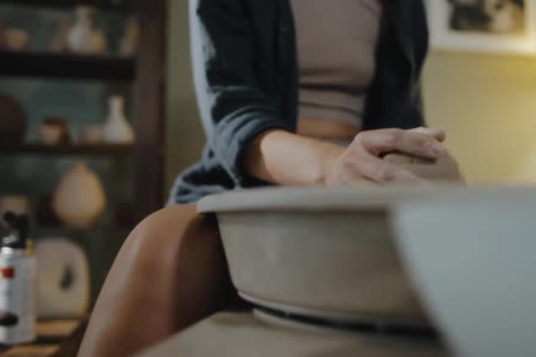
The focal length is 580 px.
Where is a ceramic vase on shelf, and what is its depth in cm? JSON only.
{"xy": [79, 197], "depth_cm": 177.4}
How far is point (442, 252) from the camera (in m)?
0.359
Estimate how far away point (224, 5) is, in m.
0.927
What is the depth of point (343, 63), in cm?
104.8
